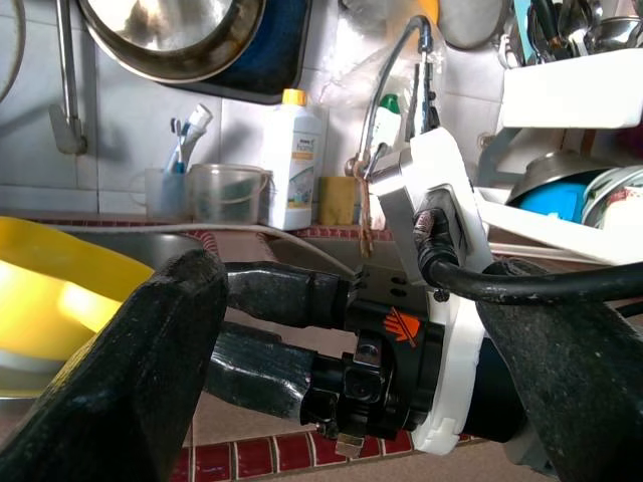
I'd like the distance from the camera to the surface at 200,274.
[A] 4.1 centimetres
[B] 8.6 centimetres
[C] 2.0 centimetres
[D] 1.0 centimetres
[B]
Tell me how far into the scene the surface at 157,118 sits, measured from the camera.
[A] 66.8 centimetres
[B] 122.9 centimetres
[A]
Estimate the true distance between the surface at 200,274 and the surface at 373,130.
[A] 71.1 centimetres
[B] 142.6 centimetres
[A]
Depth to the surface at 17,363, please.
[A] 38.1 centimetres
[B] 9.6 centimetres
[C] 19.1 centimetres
[C]
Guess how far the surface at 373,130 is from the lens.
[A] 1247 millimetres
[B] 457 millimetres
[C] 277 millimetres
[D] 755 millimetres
[D]
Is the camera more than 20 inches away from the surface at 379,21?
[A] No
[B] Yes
[B]
